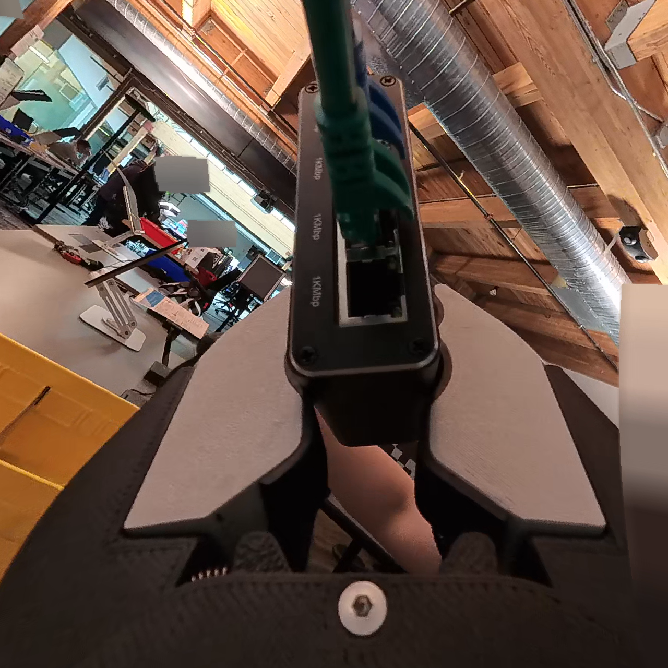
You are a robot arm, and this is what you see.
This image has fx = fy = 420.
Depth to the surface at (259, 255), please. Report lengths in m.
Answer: approximately 3.216 meters
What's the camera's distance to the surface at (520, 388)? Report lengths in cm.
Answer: approximately 8.3 centimeters
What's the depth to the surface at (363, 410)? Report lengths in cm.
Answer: approximately 9.7 centimeters
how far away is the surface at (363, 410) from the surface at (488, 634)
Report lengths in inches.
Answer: approximately 2.1 inches
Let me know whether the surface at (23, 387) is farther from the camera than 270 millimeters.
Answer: yes
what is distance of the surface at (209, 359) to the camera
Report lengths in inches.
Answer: approximately 3.9 inches
